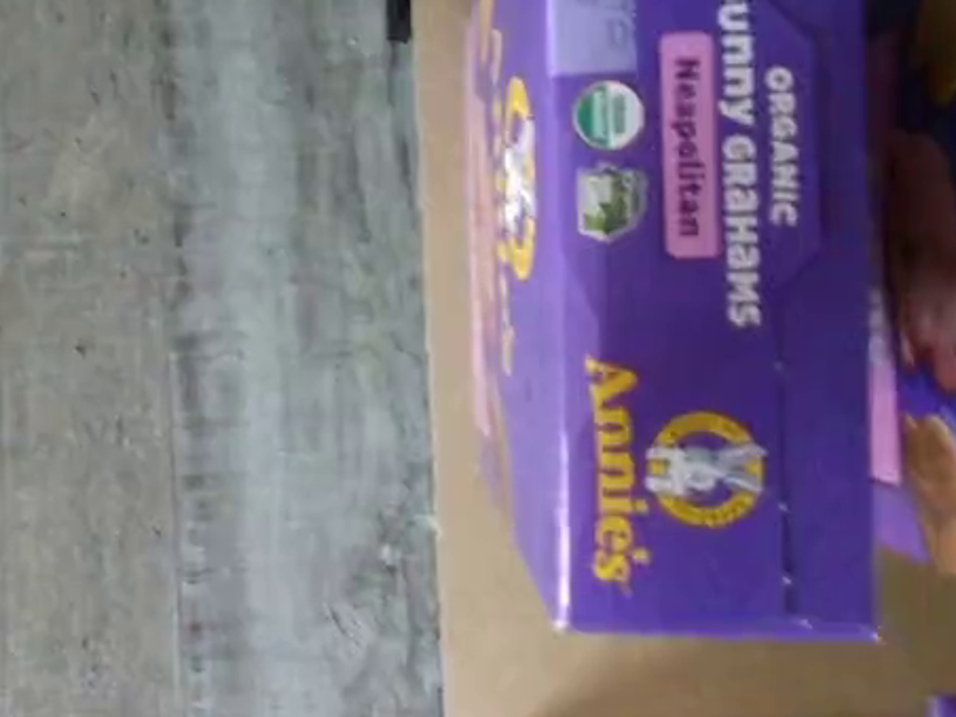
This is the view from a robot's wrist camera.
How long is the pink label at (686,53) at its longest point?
3.2 centimetres
